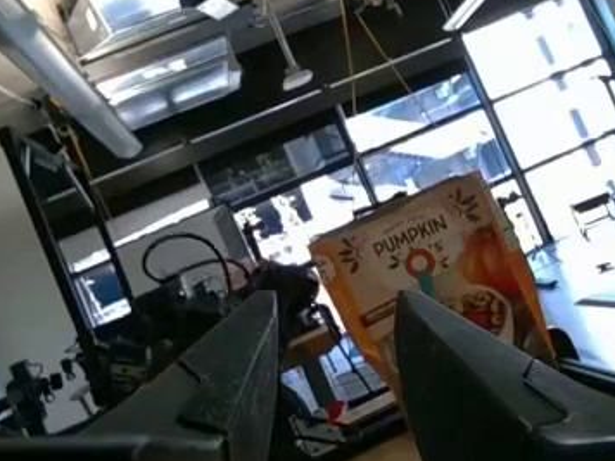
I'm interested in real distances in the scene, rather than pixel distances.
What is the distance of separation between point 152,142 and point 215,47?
126.3 cm

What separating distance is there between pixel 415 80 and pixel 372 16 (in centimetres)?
67.6

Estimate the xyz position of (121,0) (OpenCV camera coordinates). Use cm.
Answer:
(-93.2, -115.5, 279.7)

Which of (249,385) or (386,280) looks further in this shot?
(386,280)

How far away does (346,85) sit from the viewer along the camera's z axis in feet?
16.03

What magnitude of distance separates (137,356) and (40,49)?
2402mm

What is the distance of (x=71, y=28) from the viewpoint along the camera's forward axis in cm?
325.9

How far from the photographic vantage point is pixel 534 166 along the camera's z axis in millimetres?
4881

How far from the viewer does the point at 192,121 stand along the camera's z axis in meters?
4.76

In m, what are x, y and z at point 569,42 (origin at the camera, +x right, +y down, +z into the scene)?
(2.269, -1.633, 4.877)

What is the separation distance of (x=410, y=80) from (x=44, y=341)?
3.56 m

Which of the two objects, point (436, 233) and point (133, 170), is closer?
point (436, 233)

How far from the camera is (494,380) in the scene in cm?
7.1

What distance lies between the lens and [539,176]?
487.7 cm

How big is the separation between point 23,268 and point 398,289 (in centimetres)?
325.5

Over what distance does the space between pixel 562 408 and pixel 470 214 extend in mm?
666

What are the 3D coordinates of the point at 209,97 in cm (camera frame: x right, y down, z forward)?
(-73.3, -100.1, 421.8)

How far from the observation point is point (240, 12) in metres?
3.85

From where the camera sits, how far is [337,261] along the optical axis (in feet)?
2.26

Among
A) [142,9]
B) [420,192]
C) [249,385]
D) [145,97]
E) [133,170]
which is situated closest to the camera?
[249,385]

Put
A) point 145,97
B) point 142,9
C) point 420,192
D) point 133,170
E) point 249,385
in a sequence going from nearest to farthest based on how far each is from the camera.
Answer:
point 249,385
point 420,192
point 142,9
point 145,97
point 133,170

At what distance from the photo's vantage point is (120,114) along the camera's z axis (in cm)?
395.0

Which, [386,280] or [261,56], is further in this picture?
[261,56]
